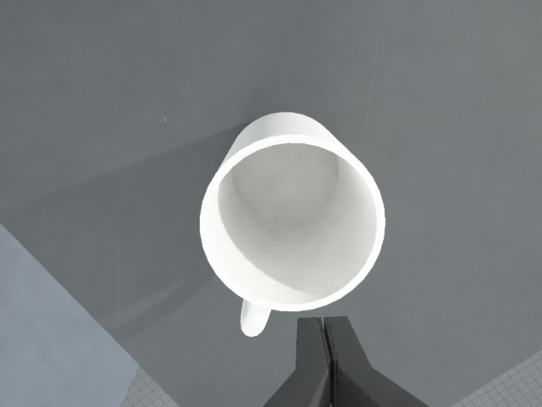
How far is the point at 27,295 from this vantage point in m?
0.81

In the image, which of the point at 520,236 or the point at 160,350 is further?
the point at 160,350

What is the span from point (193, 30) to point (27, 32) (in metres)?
0.10

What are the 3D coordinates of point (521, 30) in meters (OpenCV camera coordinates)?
(0.145, -0.100, 0.274)

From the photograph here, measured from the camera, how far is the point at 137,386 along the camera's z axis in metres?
1.05

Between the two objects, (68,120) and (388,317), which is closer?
(68,120)

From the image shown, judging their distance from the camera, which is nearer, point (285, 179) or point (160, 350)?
point (285, 179)

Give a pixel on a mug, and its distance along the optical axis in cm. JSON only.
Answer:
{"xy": [290, 218], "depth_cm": 30.0}

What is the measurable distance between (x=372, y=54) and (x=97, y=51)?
0.529ft

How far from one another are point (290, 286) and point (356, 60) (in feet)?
0.48

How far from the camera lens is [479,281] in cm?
31.5

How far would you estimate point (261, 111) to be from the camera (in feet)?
0.94

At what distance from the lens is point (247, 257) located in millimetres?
227

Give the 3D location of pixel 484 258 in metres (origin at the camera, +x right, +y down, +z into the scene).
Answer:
(0.141, 0.036, 0.311)

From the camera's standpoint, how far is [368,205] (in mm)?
199

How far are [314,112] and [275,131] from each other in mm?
103

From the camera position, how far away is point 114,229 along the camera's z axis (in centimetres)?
30.6

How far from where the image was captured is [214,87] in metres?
0.28
